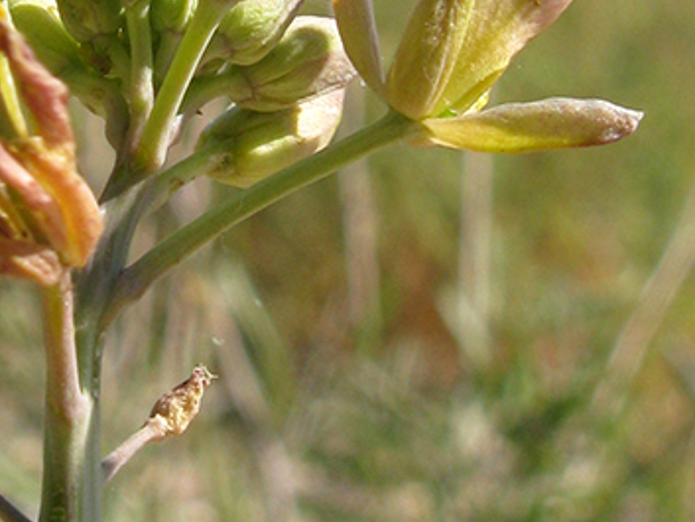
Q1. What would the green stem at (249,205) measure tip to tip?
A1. 0.015 m

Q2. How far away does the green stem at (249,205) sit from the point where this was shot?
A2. 0.100 m

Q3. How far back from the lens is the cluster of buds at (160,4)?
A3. 0.111 m

